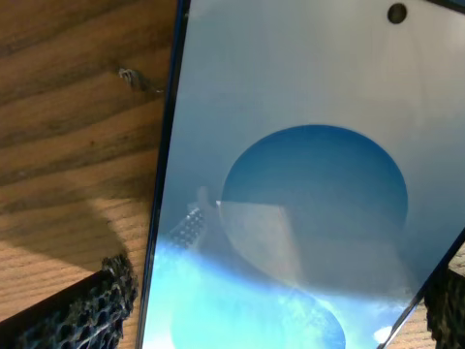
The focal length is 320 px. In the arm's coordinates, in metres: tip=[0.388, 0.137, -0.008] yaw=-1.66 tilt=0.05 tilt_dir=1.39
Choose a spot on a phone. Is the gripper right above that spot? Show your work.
Phone: at (360, 112)
Going straight down, the gripper lands at: (276, 285)
Offset right in the picture ≈ 0.017 m
Offset up in the picture ≈ 0.054 m
Picture right, in the arm's axes = (cos(yaw), sin(yaw)) = (cos(-1.66), sin(-1.66)) = (-0.089, -0.996)
Picture up, in the arm's axes = (-sin(yaw), cos(yaw)) = (0.996, -0.089)
Move = offset right × picture right + offset up × picture up = 0.017 × (-0.089, -0.996) + 0.054 × (0.996, -0.089) = (0.052, -0.022) m
Goal = tip + move = (0.388, 0.137) + (0.052, -0.022) = (0.440, 0.115) m
Length of the move = √(0.052² + (-0.022)²) = 0.056 m
Lined up (within 0.02 m)? 0.056 ≥ 0.02, so no
